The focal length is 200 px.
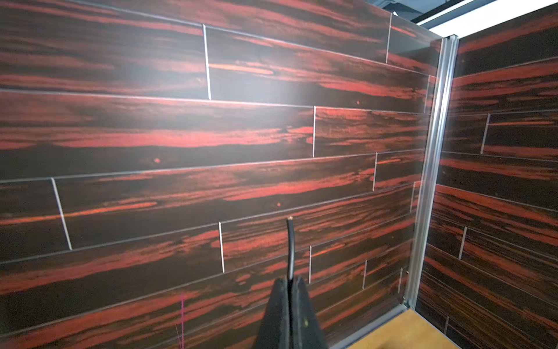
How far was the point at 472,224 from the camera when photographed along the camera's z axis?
62.4cm

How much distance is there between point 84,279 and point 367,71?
706 millimetres

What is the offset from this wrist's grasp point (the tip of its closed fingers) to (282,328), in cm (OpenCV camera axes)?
(-0.1, -0.3, -2.8)

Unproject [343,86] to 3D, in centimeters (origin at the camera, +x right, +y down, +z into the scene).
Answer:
(13.4, -20.7, 47.5)

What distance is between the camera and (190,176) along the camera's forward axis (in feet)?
1.200

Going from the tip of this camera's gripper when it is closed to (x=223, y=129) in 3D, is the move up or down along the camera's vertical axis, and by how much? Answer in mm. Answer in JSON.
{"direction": "up", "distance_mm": 137}

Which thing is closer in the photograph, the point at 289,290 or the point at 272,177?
the point at 289,290

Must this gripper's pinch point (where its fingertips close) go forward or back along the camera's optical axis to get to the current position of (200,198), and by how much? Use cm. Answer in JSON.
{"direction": "forward", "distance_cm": 28.7}

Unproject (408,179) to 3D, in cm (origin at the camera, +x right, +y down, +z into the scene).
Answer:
(41.6, 0.4, 67.9)

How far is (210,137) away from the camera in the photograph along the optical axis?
36.7cm

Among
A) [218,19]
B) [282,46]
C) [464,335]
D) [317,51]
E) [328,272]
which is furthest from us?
[464,335]

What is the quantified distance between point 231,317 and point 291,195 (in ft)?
1.002

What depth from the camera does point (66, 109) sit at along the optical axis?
0.281 meters

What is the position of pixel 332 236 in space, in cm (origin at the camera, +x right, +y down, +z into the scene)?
(12.8, 15.6, 55.9)

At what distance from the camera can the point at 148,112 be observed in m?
0.320

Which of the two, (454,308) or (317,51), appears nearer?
(317,51)

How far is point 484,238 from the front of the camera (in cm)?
60.1

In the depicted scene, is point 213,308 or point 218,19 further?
point 213,308

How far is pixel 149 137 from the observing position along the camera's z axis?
0.327 metres

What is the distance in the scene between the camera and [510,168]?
538 millimetres

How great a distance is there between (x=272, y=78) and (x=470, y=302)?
2.948 ft

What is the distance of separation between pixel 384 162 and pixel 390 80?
0.217 metres

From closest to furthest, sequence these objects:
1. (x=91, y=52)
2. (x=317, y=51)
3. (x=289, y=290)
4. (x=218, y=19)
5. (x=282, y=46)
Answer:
1. (x=289, y=290)
2. (x=91, y=52)
3. (x=218, y=19)
4. (x=282, y=46)
5. (x=317, y=51)

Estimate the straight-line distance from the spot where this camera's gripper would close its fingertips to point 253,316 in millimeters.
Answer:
493

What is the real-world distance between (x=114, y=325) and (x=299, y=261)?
0.389 metres

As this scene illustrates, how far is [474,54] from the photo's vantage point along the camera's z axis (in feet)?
1.915

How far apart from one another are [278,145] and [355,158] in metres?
0.236
